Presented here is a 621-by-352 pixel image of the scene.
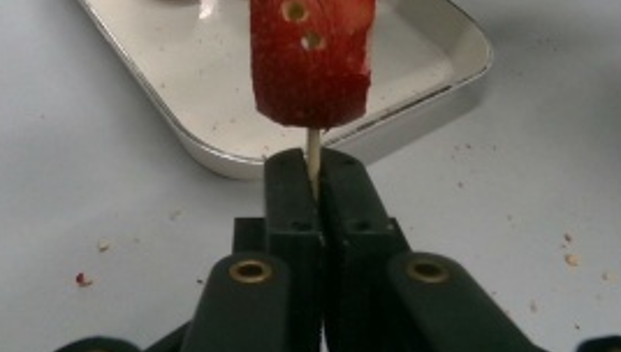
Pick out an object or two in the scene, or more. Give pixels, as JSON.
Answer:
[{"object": "skewer", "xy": [311, 140]}]

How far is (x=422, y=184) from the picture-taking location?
0.614 feet

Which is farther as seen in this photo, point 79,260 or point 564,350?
point 564,350

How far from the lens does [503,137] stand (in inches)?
8.54

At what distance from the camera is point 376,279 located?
0.238ft

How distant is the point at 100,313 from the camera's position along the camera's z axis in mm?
126

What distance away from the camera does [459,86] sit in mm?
198

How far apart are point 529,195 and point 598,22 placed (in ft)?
0.55

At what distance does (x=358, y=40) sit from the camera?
7.6cm

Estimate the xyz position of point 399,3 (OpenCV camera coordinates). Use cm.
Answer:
(4.3, -8.4, 24.8)

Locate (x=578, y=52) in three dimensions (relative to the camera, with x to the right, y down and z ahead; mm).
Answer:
(140, -66, 278)

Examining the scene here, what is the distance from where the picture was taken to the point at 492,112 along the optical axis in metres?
0.23

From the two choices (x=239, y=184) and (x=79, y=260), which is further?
(x=239, y=184)

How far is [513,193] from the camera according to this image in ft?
0.65

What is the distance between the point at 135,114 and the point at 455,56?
5.69 inches

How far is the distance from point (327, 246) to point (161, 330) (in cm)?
7.1

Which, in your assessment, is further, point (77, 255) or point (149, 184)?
point (149, 184)

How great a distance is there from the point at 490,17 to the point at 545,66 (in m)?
0.04
